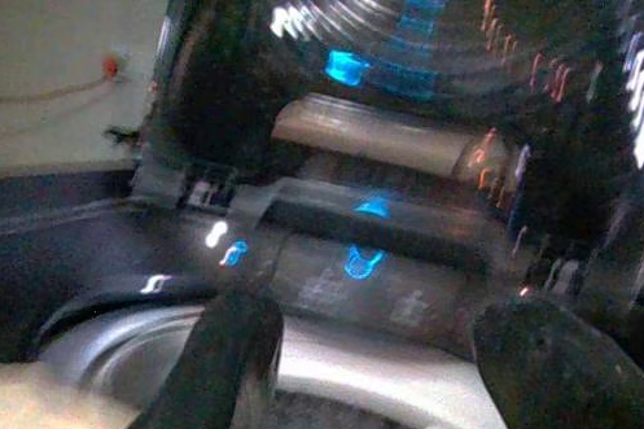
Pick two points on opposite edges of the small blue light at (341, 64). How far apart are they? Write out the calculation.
Physical size ≈ 3.8 cm
Endpoints: (328, 58), (362, 75)
Size in pixels = √((362 - 328)² + (75 - 58)²) = 38 px
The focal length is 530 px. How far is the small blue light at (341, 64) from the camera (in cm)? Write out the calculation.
Distance from the camera = focal length × physical size / size in pixels = 530 × 3.8 / 38 = 53.0 cm
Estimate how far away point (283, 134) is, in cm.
53.2
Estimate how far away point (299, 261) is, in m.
0.556
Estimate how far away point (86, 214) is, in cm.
49.4
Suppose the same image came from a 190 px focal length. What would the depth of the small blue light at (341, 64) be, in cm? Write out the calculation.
Distance from the camera = focal length × physical size / size in pixels = 190 × 3.8 / 38 = 19.0 cm
